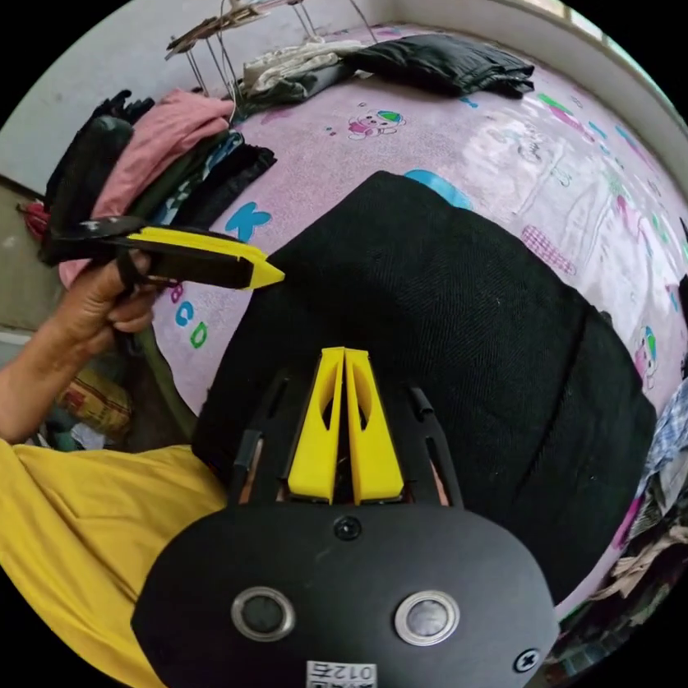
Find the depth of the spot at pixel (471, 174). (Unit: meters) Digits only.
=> 0.423
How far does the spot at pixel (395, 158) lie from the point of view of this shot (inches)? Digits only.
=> 18.2
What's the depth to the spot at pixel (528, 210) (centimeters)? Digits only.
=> 38.2
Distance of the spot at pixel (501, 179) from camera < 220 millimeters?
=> no
